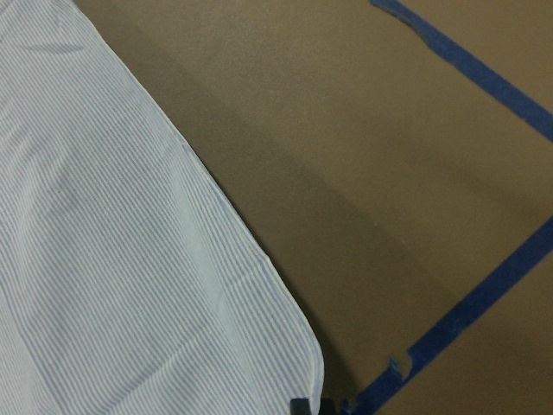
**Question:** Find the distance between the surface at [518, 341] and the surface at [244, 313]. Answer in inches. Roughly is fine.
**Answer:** Around 5 inches

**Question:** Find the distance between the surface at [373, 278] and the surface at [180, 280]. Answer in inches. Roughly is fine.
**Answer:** Around 4 inches

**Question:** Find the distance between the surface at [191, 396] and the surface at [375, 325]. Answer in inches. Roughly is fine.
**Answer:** Around 4 inches

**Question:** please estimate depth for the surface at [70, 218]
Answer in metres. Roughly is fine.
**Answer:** Around 0.24 metres

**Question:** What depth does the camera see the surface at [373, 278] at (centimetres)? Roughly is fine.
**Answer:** Around 19 centimetres

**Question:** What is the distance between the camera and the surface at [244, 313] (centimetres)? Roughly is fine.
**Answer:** Around 20 centimetres

